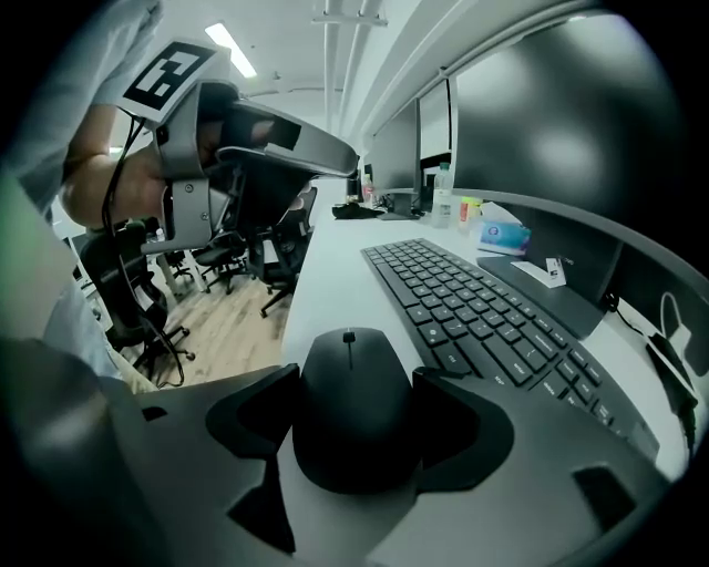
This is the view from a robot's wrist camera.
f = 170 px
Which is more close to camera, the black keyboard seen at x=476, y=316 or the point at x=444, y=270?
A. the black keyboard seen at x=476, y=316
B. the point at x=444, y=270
A
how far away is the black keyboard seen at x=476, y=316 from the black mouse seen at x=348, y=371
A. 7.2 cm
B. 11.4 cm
B
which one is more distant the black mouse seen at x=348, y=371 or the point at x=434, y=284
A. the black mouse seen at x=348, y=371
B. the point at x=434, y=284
B
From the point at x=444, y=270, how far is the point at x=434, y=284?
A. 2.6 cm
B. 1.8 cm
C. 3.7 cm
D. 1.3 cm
C
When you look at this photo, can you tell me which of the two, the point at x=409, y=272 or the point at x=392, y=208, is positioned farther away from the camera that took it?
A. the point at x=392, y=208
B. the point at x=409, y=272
A
